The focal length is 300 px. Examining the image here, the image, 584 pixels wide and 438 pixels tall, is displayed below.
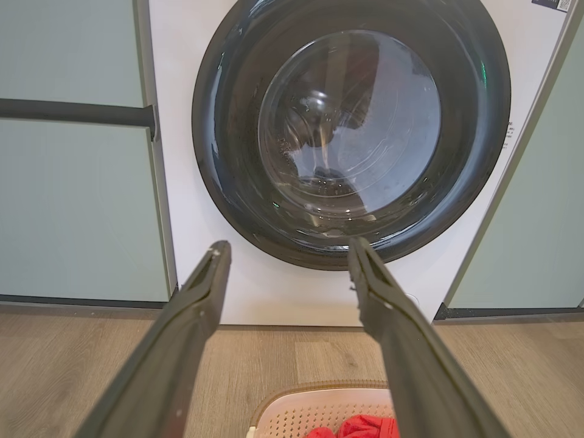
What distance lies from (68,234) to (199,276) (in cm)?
61.6

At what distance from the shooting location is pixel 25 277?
0.61 metres

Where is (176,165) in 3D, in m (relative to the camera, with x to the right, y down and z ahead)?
(-0.190, -0.089, 0.489)

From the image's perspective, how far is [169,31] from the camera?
392 millimetres

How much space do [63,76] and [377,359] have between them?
0.79 m

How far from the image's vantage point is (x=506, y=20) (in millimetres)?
416

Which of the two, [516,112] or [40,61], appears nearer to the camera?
[40,61]

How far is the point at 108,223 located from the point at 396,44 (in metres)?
0.57

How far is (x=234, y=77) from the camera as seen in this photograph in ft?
1.34

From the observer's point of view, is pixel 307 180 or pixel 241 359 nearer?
pixel 307 180

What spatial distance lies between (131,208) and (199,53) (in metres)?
0.30

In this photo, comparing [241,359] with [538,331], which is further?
[538,331]

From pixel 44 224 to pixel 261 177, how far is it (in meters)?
0.42

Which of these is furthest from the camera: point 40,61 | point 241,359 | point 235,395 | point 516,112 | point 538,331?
point 538,331

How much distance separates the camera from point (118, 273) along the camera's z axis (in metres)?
0.62

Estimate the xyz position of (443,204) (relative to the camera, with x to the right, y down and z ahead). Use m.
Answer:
(0.270, -0.025, 0.522)

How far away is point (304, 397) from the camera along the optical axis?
462 mm

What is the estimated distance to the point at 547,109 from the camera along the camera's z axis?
49.7 centimetres

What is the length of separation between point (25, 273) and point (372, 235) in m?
0.71

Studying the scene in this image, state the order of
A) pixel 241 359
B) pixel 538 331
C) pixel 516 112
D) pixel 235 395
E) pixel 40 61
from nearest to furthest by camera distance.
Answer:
pixel 40 61 < pixel 516 112 < pixel 235 395 < pixel 241 359 < pixel 538 331

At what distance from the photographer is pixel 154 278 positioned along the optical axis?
62.9cm

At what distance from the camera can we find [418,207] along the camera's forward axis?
0.53m

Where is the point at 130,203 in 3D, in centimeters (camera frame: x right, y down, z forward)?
(-28.8, -2.8, 53.3)
